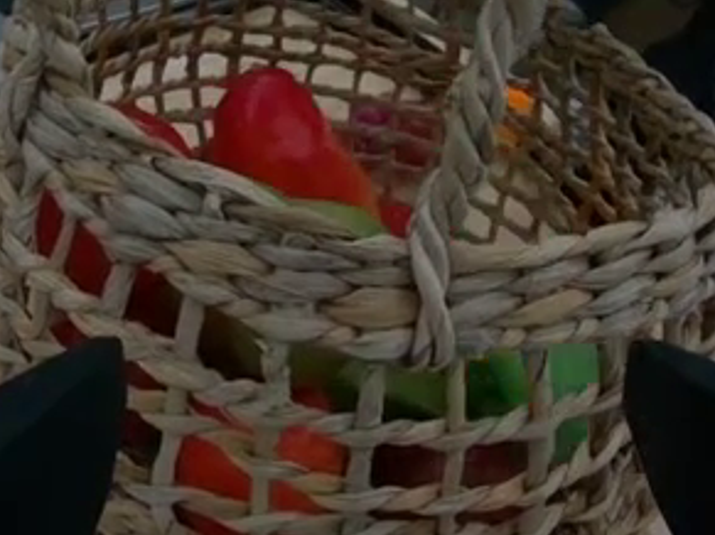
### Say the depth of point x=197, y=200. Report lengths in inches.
approximately 7.2 inches

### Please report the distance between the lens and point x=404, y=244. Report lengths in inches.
approximately 7.2 inches

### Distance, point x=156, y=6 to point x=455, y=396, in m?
approximately 0.270 meters

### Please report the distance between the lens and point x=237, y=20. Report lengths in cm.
approximately 40.5 centimeters

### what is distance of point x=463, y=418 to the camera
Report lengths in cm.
approximately 20.0 centimeters

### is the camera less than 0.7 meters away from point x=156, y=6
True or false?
true

